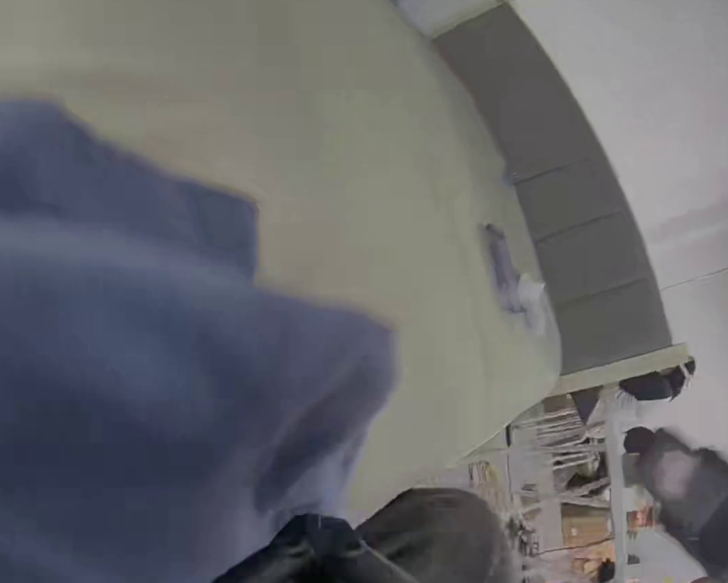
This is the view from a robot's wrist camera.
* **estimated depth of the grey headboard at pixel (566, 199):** 34.8 inches.
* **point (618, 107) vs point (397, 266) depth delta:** 55.3 inches.
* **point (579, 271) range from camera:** 33.5 inches.
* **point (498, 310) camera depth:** 22.6 inches.
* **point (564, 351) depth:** 33.4 inches.
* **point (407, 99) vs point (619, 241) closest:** Point (407, 99).
